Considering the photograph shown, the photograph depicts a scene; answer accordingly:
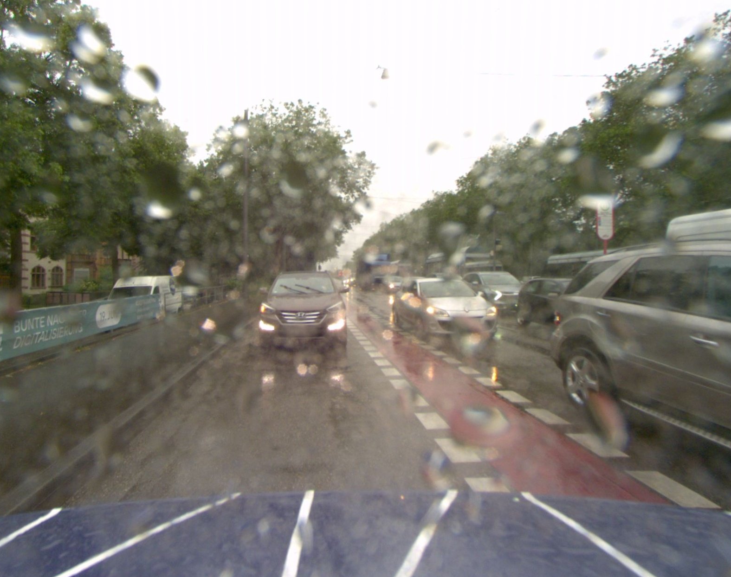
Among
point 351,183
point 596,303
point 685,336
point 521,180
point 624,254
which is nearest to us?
point 685,336

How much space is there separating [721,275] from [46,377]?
855cm

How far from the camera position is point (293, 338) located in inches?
322

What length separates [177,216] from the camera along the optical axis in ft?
98.9

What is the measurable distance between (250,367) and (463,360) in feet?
15.0

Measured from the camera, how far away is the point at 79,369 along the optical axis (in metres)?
7.68

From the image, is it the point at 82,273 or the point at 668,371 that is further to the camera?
the point at 82,273

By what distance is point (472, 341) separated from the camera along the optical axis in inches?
380

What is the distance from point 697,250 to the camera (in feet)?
24.1

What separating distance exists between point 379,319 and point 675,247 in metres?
9.52

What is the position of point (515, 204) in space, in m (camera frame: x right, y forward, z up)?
(17.24, 53.14, 10.09)

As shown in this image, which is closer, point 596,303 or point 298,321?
point 596,303

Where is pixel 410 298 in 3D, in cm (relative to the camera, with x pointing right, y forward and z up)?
(102, 1093, -26)

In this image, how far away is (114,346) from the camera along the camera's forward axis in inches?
358

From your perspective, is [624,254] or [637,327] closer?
[637,327]

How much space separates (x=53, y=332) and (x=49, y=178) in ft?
24.6

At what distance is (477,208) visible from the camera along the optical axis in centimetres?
6516

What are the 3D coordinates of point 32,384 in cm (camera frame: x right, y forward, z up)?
(-497, 569, -143)

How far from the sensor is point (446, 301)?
978 cm

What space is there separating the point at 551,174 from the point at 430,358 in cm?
5985

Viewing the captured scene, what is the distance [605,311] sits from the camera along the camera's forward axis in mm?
4711

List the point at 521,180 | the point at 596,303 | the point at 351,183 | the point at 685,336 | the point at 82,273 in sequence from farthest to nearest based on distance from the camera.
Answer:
the point at 521,180
the point at 82,273
the point at 351,183
the point at 596,303
the point at 685,336

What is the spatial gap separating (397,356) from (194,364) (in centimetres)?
398
